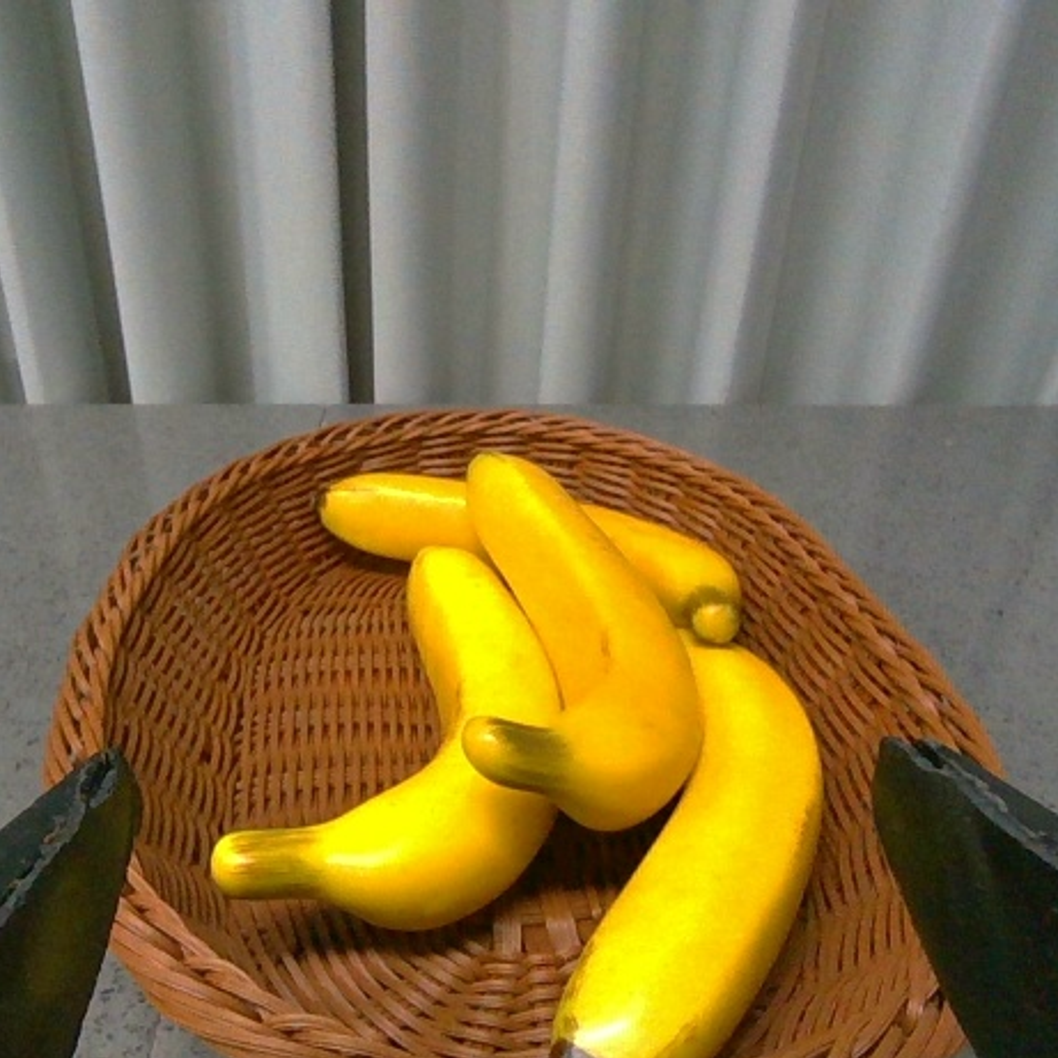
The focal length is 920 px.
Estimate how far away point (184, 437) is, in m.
0.598
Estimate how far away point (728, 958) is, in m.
0.213
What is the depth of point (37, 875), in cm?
7.7
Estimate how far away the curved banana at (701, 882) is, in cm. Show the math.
Actual size ≈ 3.8 cm
Edge pixels: (643, 861), (792, 915)
Apparent size = √((792 - 643)² + (915 - 861)²) = 158 px
Distance from the camera = focal length · actual size / apparent size = 920 · 3.8 / 158 = 22.1 cm
